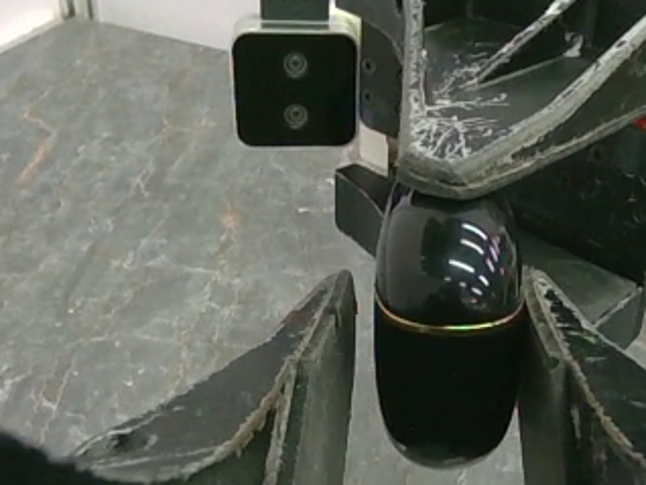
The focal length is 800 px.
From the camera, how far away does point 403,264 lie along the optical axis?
0.120m

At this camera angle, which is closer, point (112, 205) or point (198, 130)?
point (112, 205)

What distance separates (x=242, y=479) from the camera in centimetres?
6.8

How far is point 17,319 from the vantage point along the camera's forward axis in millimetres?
532

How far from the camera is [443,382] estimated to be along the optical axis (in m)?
0.121

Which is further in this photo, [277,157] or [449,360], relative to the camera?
[277,157]

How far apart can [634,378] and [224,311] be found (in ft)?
1.503

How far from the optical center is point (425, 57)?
0.540 ft

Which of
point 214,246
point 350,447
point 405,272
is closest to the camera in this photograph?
point 405,272

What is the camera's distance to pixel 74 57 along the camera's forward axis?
829mm

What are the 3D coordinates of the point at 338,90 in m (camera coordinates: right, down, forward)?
(0.005, -0.051, 0.264)

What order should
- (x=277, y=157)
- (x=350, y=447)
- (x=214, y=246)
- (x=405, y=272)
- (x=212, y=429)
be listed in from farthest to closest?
(x=277, y=157)
(x=214, y=246)
(x=350, y=447)
(x=405, y=272)
(x=212, y=429)

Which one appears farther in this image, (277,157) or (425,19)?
(277,157)

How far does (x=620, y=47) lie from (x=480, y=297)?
0.204 ft

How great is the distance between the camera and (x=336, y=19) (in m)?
0.263

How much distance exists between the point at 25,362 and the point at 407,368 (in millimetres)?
427

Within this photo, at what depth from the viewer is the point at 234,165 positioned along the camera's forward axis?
68.2cm

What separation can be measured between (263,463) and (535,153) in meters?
0.079

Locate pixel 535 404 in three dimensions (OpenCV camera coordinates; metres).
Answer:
(0.030, 0.023, 0.110)

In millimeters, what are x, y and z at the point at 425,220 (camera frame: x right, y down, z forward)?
(16, -3, 121)

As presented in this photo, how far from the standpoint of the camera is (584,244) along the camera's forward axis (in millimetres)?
198

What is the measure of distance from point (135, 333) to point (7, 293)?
9.4cm

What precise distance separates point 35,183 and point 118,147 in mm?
78
